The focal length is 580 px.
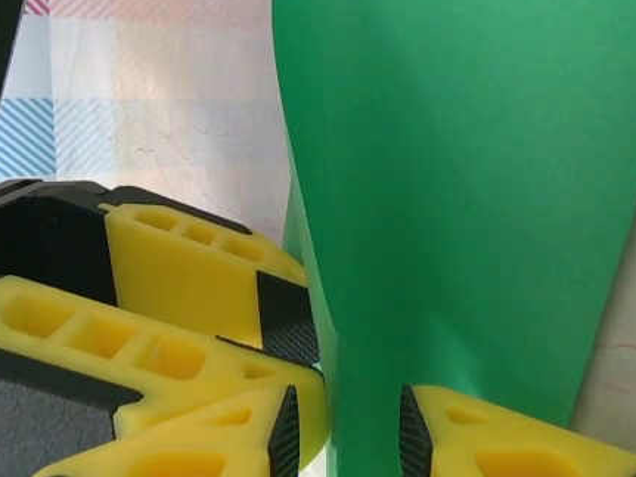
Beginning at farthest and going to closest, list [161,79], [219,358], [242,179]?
[161,79], [242,179], [219,358]

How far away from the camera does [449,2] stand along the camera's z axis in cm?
9.5

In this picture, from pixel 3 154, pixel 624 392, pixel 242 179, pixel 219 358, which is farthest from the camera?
pixel 3 154

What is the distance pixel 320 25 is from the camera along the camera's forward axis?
4.88 inches

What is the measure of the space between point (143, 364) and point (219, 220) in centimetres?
6.7

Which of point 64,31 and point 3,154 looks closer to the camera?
point 64,31

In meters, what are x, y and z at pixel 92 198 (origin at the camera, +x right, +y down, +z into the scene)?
(-0.057, -0.010, 0.148)

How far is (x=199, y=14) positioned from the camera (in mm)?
203

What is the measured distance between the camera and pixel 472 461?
0.228 ft

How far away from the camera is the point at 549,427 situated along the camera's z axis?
0.074 meters

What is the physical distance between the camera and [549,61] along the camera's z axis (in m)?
0.080

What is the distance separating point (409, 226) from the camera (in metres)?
0.110

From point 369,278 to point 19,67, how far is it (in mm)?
616

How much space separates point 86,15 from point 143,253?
308mm

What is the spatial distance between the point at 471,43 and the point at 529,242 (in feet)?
0.111

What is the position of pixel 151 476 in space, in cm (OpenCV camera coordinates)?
(-2.0, 2.8, 7.2)

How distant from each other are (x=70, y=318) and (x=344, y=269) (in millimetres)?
53

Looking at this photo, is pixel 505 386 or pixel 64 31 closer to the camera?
pixel 505 386

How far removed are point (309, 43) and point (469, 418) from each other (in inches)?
3.39

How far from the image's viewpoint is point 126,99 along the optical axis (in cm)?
31.2

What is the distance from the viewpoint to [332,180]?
0.409 feet

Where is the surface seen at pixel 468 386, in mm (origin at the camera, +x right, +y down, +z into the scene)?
(26, 26, 102)

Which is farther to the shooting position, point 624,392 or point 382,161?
point 382,161
